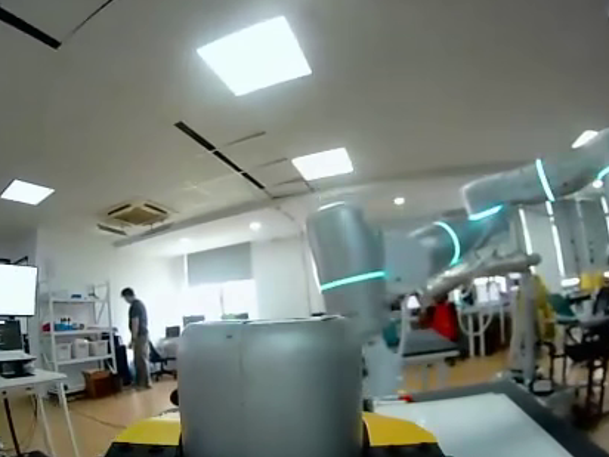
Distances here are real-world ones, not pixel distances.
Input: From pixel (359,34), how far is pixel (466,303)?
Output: Around 418 cm.
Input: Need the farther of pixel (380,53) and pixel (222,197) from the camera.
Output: Pixel (222,197).
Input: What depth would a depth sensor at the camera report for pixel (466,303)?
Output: Around 440 cm.
